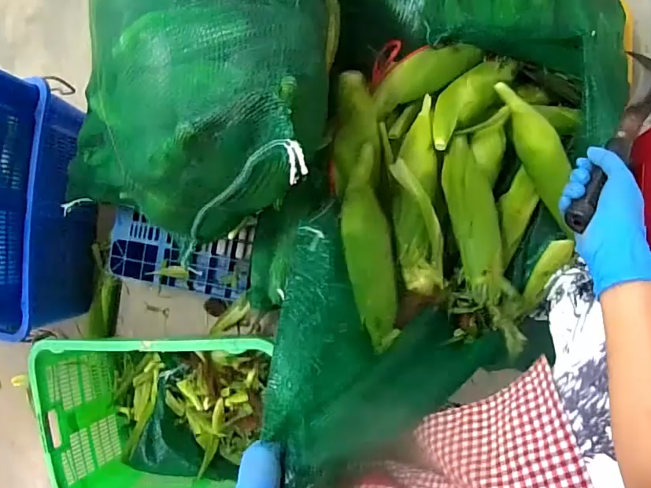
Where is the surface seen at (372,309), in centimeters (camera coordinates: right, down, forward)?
(6.7, 9.5, 69.5)

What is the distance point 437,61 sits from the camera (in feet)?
2.47

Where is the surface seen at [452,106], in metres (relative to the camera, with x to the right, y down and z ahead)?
(0.201, -0.226, 0.748)

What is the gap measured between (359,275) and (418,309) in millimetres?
110

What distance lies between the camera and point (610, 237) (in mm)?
343

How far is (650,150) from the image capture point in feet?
2.89

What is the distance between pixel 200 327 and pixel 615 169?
114.7cm

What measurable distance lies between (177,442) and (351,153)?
2.955 ft

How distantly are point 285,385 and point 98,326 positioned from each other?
1.01m

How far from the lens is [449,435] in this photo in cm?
50.0

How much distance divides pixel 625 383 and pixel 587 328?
11.1cm

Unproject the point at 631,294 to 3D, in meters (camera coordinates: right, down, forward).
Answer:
(0.240, 0.037, 0.325)

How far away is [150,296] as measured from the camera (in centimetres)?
138.6

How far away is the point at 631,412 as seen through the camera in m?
0.30

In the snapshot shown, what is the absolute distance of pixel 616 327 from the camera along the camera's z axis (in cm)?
33.4

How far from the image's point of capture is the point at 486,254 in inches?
26.45

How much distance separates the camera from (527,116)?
74.1 centimetres
